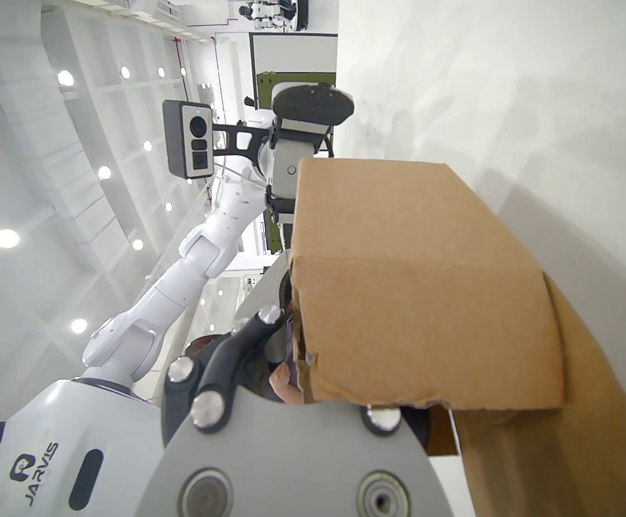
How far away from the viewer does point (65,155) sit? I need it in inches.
139.2 inches
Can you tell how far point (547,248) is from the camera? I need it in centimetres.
9.5 centimetres
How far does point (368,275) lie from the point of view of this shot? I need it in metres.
0.067 metres
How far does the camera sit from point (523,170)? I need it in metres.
0.104 metres
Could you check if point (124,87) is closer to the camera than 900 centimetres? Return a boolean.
true
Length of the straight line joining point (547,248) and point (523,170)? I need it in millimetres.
39 millimetres
